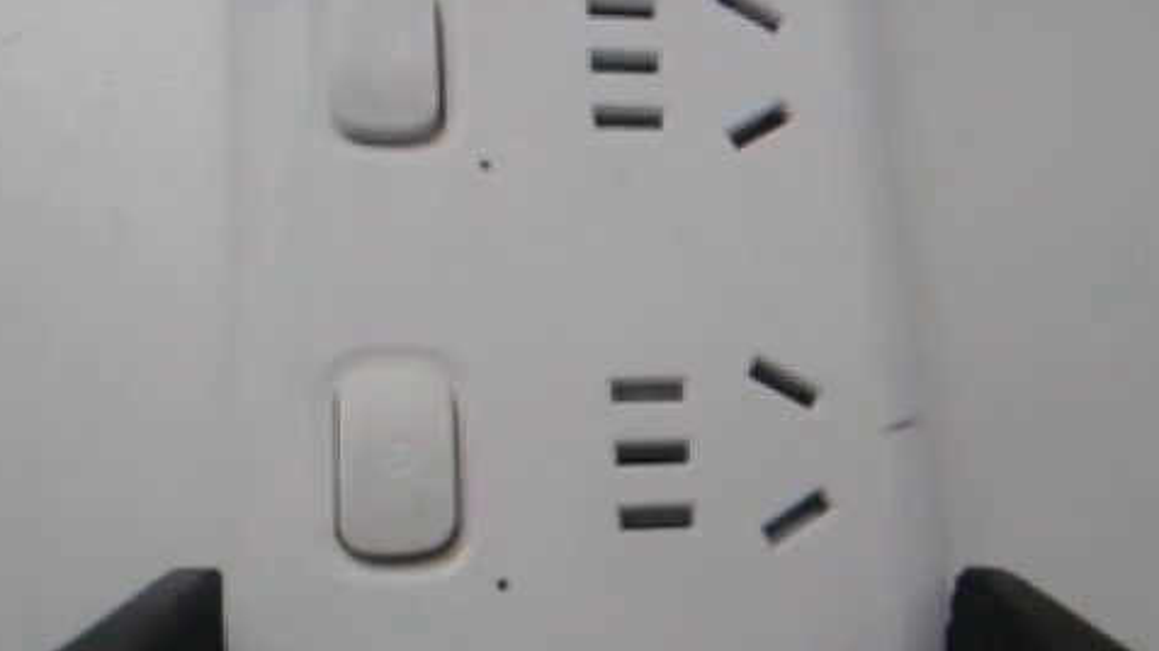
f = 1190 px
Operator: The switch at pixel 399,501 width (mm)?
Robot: around 11 mm
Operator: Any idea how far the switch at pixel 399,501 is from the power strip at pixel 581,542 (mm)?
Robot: around 18 mm
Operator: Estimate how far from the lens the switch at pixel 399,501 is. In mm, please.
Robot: around 111 mm
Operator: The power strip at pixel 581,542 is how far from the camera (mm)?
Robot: around 113 mm
